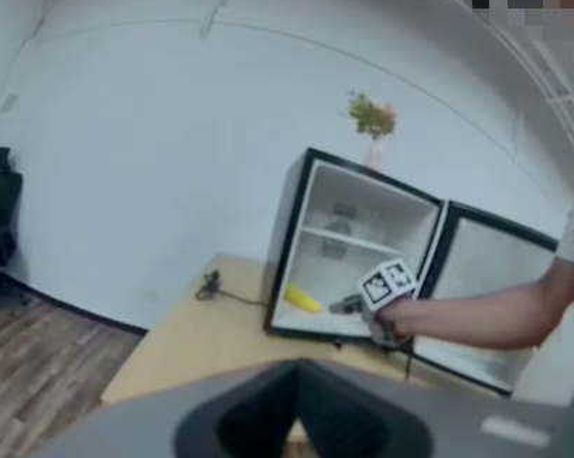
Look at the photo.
Query: From this vantage point, how far off is the small flower vase at (371,126)? Tell me briefly.
Result: 25.3 in, roughly.
Query: need distance the point at (455,91) to the point at (212,185)
Tell me briefly.
Result: About 74.0 in apart.
